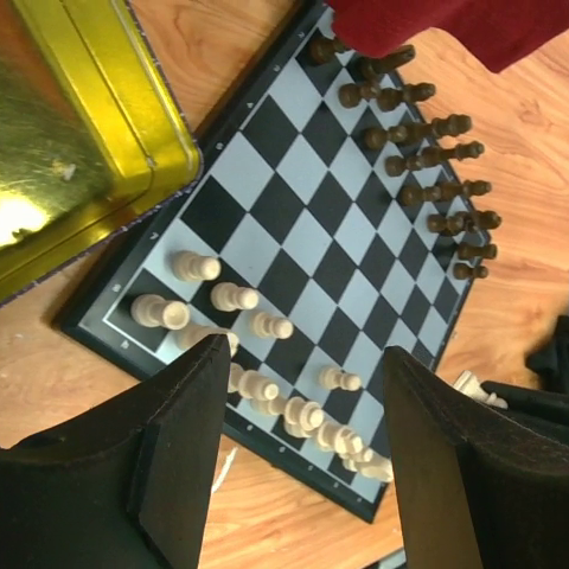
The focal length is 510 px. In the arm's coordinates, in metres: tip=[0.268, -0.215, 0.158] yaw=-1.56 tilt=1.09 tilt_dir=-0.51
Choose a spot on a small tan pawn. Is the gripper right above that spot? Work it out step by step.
Small tan pawn: pixel (195, 267)
Where the gripper would land: (118, 326)
Gap right in the picture ≈ 0.030 m
Gap up in the picture ≈ 0.029 m
Picture right, in the arm's axes = (cos(yaw), sin(yaw)) = (cos(-1.56), sin(-1.56)) = (0.011, -1.000)
Picture up, in the arm's axes = (-sin(yaw), cos(yaw)) = (1.000, 0.011)
Move = gap right × picture right + gap up × picture up = 0.030 × (0.011, -1.000) + 0.029 × (1.000, 0.011) = (0.029, -0.030) m
Goal = tip + move = (0.268, -0.215) + (0.029, -0.030) = (0.297, -0.245) m
Length of the move = √(0.029² + (-0.030)²) = 0.042 m
Lined up (within 0.02 m)? 0.042 ≥ 0.02, so no
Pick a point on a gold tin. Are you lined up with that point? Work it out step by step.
Gold tin: pixel (10, 130)
Where the gripper would land: (118, 326)
Gap right in the picture ≈ -0.046 m
Gap up in the picture ≈ 0.086 m
Picture right, in the arm's axes = (cos(yaw), sin(yaw)) = (cos(-1.56), sin(-1.56)) = (0.011, -1.000)
Picture up, in the arm's axes = (-sin(yaw), cos(yaw)) = (1.000, 0.011)
Move = gap right × picture right + gap up × picture up = -0.046 × (0.011, -1.000) + 0.086 × (1.000, 0.011) = (0.085, 0.047) m
Goal = tip + move = (0.268, -0.215) + (0.085, 0.047) = (0.353, -0.168) m
Length of the move = √(0.085² + 0.047²) = 0.097 m
Lined up (within 0.02 m)? 0.097 ≥ 0.02, so no
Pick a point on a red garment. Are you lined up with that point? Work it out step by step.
Red garment: pixel (502, 29)
Where the gripper would land: (118, 326)
Gap right in the picture ≈ 0.127 m
Gap up in the picture ≈ 0.143 m
Picture right, in the arm's axes = (cos(yaw), sin(yaw)) = (cos(-1.56), sin(-1.56)) = (0.011, -1.000)
Picture up, in the arm's axes = (-sin(yaw), cos(yaw)) = (1.000, 0.011)
Move = gap right × picture right + gap up × picture up = 0.127 × (0.011, -1.000) + 0.143 × (1.000, 0.011) = (0.144, -0.125) m
Goal = tip + move = (0.268, -0.215) + (0.144, -0.125) = (0.412, -0.340) m
Length of the move = √(0.144² + (-0.125)²) = 0.191 m
Lined up (within 0.02 m)? 0.191 ≥ 0.02, so no
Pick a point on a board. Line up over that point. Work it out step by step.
Board: pixel (292, 212)
Where the gripper would land: (118, 326)
Gap right in the picture ≈ 0.108 m
Gap up in the picture ≈ 0.067 m
Picture right, in the arm's axes = (cos(yaw), sin(yaw)) = (cos(-1.56), sin(-1.56)) = (0.011, -1.000)
Picture up, in the arm's axes = (-sin(yaw), cos(yaw)) = (1.000, 0.011)
Move = gap right × picture right + gap up × picture up = 0.108 × (0.011, -1.000) + 0.067 × (1.000, 0.011) = (0.068, -0.107) m
Goal = tip + move = (0.268, -0.215) + (0.068, -0.107) = (0.336, -0.322) m
Length of the move = √(0.068² + (-0.107)²) = 0.127 m
Lined up before moving (within 0.02 m)? 0.127 ≥ 0.02, so no
